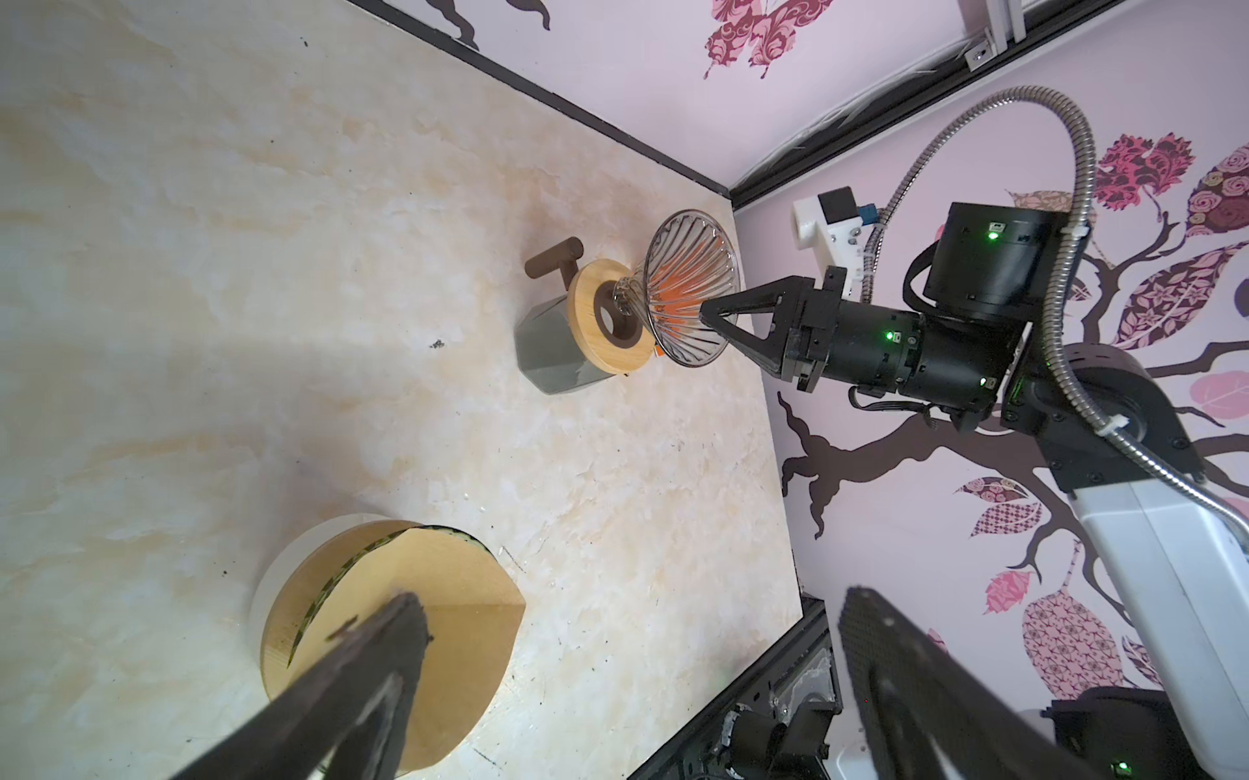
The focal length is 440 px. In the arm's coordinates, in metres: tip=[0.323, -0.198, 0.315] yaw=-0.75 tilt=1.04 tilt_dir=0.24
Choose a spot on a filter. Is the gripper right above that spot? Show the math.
Filter: at (433, 587)
Spot straight below the gripper: (327, 566)
Error right in the image ≈ 0.028 m
Error up in the image ≈ -0.007 m
Image right, in the arm's axes = (cos(yaw), sin(yaw)) = (cos(-0.75), sin(-0.75)) = (0.732, -0.682)
Image up, in the arm's axes = (-sin(yaw), cos(yaw)) = (0.682, 0.732)
Move = error right * image right + error up * image up = 0.028 * (0.732, -0.682) + (-0.007) * (0.682, 0.732) = (0.016, -0.024) m
New position = tip + move = (0.323, -0.198) + (0.016, -0.024) = (0.339, -0.222) m
Length of the move = sqrt(0.016^2 + (-0.024)^2) = 0.029 m
Lined up (within 0.02 m)? 0.029 >= 0.02, so no
